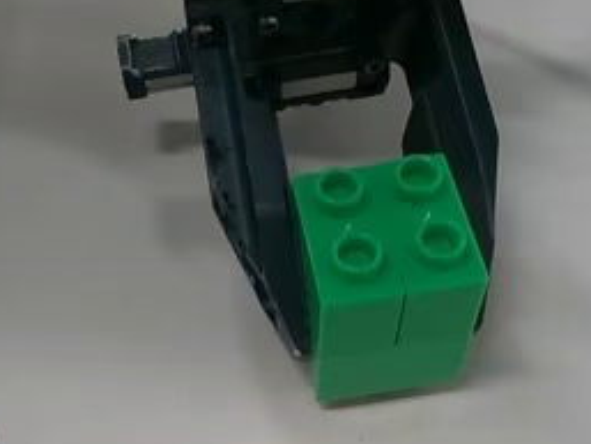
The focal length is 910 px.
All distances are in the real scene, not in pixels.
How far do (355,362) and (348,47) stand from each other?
74 millimetres

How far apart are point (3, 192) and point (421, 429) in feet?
0.384

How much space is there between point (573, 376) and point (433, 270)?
50 millimetres

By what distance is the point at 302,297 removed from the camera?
0.178 m

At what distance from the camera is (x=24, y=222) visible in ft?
0.712

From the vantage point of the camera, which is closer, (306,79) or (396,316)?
(396,316)

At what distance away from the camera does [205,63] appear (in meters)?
0.193

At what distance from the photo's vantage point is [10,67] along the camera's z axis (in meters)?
0.255

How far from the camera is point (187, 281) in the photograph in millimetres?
205

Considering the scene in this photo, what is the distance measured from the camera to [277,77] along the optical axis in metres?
0.210

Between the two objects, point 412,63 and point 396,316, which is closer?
point 396,316

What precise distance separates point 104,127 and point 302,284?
0.286 feet

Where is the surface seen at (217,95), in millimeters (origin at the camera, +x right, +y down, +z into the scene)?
(-16, -25, 189)

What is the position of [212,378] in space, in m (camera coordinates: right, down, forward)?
(-0.018, 0.033, 0.189)

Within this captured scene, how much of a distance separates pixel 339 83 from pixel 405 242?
6.4 cm

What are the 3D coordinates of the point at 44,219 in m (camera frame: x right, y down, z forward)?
(-0.061, -0.001, 0.218)

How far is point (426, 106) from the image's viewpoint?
0.673 ft

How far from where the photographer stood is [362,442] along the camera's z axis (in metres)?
0.182

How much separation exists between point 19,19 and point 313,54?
0.347ft

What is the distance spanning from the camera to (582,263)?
212 mm
